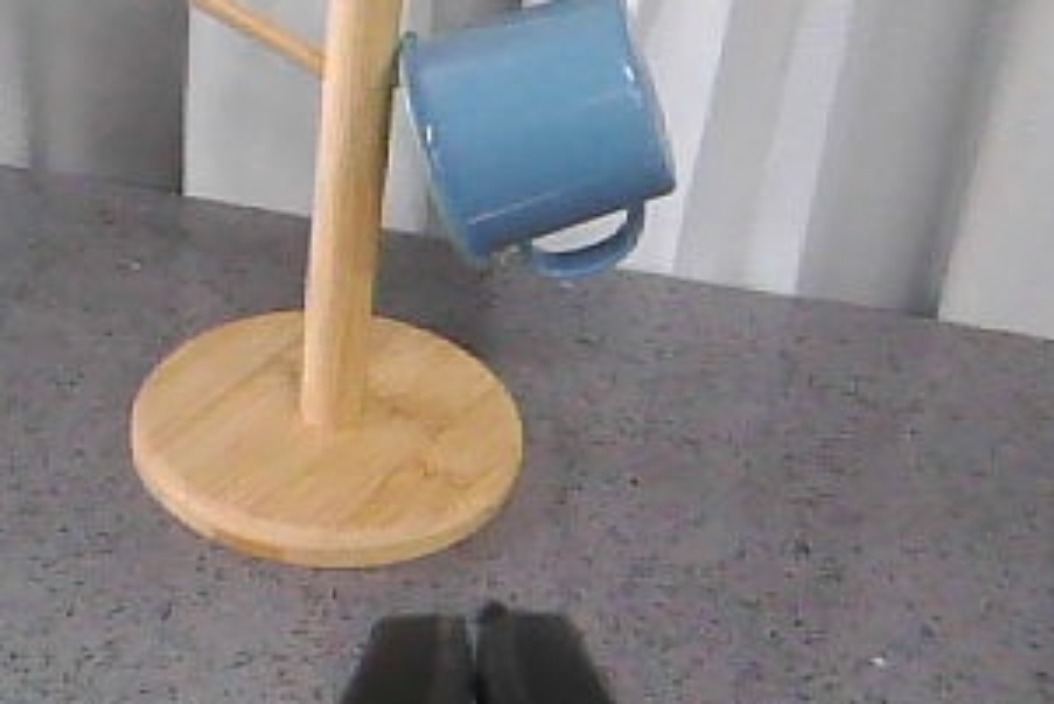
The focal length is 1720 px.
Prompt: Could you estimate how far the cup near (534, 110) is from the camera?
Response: roughly 49.1 cm

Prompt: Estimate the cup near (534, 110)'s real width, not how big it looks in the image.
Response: roughly 6.7 cm

